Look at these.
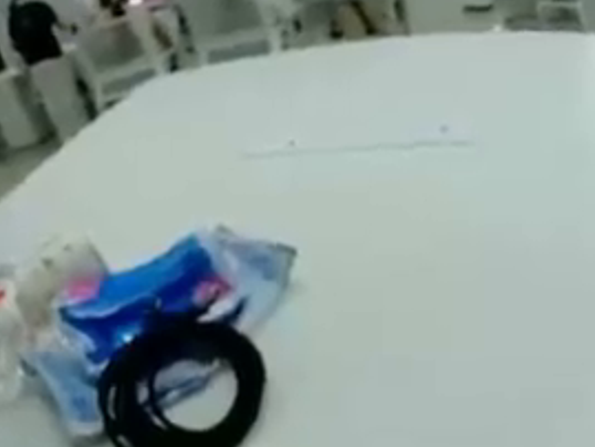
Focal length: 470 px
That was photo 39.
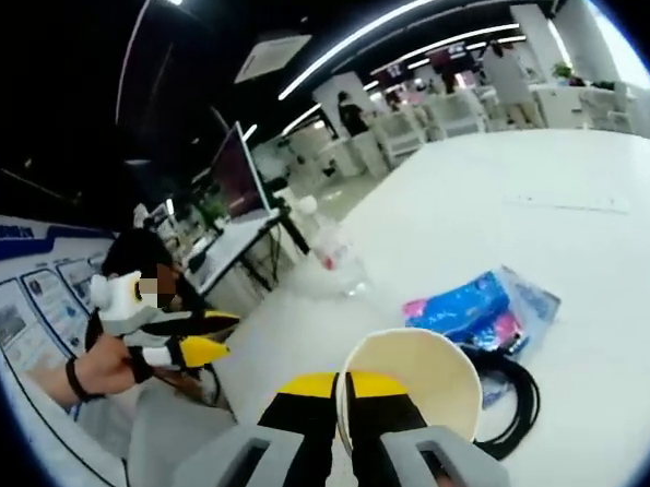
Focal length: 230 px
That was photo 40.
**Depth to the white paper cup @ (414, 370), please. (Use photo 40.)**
About 9.7 centimeters.

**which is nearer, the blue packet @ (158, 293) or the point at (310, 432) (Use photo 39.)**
The point at (310, 432).

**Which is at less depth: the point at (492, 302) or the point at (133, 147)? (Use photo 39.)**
The point at (492, 302).

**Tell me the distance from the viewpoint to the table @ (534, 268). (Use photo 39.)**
About 33.9 centimeters.

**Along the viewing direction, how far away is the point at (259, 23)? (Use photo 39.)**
About 256.0 centimeters.

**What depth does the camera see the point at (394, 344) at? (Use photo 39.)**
About 30.6 centimeters.

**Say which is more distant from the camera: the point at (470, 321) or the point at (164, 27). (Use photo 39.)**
The point at (164, 27).

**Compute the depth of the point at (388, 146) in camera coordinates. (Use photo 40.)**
About 272.4 centimeters.

